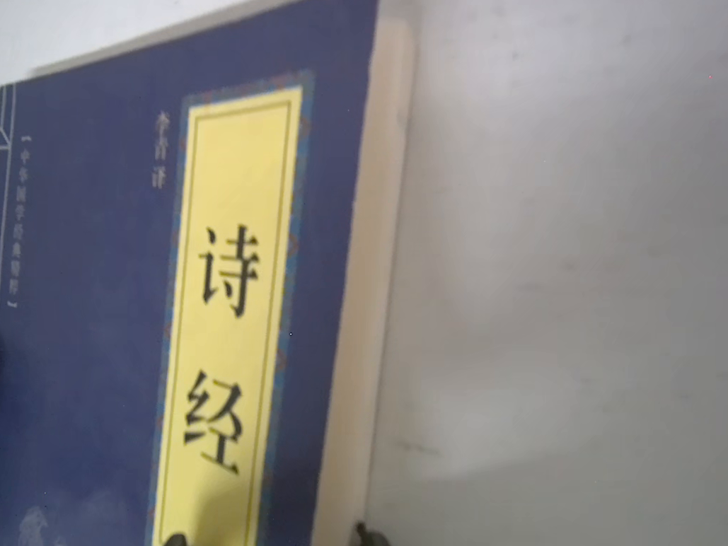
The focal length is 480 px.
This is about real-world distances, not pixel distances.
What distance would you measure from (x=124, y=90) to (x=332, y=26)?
0.184 ft

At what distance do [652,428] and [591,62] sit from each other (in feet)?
0.185

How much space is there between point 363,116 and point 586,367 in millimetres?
55

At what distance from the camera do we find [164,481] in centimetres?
9.7

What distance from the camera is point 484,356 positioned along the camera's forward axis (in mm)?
94

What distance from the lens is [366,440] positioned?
0.301ft

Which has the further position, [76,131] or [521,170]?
[76,131]

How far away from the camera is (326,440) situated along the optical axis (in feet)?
0.279

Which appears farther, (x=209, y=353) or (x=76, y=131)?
(x=76, y=131)

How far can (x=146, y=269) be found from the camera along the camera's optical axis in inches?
4.04

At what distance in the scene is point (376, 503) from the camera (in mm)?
100

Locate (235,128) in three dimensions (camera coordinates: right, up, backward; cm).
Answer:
(-2.7, 2.8, -9.6)

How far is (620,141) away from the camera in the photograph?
8.9cm

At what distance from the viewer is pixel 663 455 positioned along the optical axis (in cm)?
8.7

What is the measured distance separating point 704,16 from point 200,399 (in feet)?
0.344

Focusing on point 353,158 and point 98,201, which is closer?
point 353,158

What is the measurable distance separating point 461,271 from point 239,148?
4.9 centimetres

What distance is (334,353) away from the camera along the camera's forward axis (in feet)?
0.283

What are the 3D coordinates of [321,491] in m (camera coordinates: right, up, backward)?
(-0.008, -0.036, -0.084)

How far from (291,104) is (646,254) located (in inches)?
2.51

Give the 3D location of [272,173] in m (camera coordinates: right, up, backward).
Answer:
(-0.019, 0.018, -0.092)
